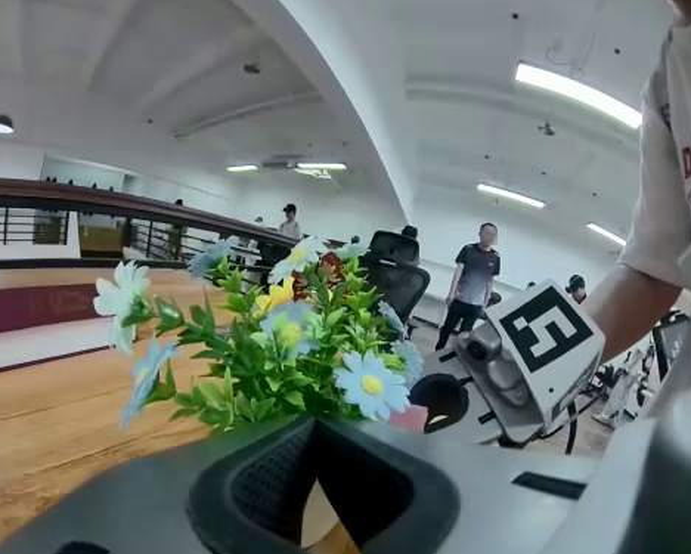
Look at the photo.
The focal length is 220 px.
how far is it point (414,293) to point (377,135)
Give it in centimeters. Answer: 166.3 cm.
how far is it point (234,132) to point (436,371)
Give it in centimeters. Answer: 561.8 cm.
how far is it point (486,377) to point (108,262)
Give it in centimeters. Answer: 93.4 cm.
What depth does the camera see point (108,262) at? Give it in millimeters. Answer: 486 mm.
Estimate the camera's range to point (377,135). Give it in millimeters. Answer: 2054 mm.
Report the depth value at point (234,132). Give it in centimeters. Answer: 408.5 cm.
